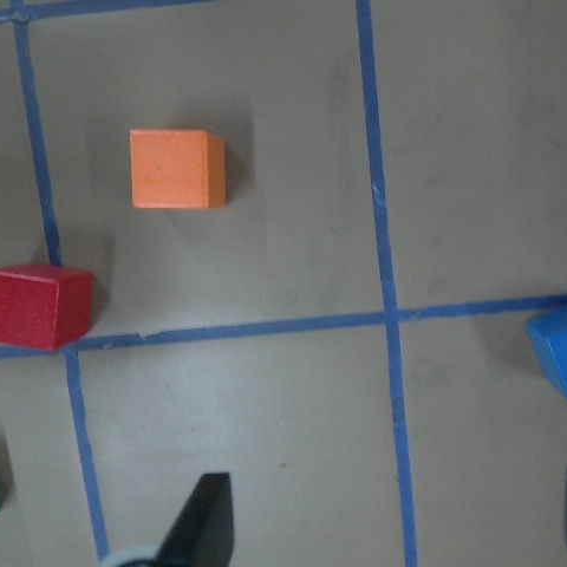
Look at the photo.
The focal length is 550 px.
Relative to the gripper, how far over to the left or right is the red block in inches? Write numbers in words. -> left by nine inches
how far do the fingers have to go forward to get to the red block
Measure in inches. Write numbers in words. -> eight inches
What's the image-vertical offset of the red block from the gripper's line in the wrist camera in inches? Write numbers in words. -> up by one inch
